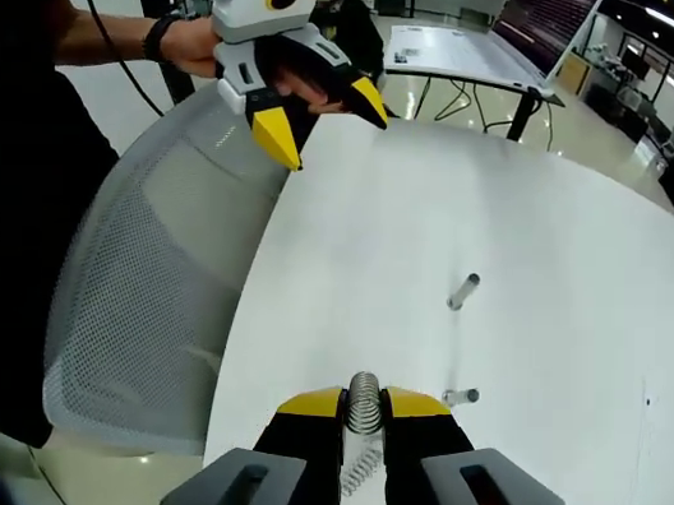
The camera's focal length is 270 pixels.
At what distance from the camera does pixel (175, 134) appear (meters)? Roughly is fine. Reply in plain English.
The distance from the camera to pixel (175, 134) is 0.26 m.
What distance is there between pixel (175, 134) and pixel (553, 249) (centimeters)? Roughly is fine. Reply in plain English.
Going straight from pixel (175, 134) to pixel (553, 249) covers 50 cm.
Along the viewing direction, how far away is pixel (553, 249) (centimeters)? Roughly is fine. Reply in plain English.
Seen from the camera, pixel (553, 249) lies at a depth of 28 cm.
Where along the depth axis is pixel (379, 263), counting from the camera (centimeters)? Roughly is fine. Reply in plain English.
From the lens, pixel (379, 263) is about 29 cm away.
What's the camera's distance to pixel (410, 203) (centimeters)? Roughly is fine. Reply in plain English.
Pixel (410, 203) is at a depth of 34 cm.
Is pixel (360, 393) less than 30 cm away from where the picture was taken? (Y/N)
Y
